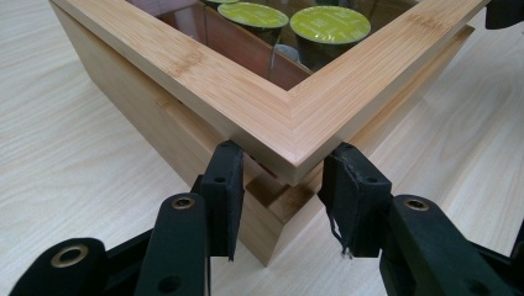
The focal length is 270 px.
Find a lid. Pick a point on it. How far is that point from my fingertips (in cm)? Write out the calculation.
Where the fingertips would meet: pixel (284, 165), depth: about 11.4 cm
Lid: pixel (330, 25), depth: about 17.8 cm
Ahead = object depth - fingertip depth = 17.8 - 11.4 = 6.4 cm
Right of the fingertips: about 3.6 cm
Down from the fingertips: about -9.0 cm
Distance = sqrt(ahead^2 + right^2 + down^2) = sqrt(6.4^2 + 3.6^2 + (-9.0)^2) = 11.6 cm
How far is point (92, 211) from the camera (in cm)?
17.5
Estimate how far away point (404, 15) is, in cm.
14.0
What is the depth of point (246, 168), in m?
0.098
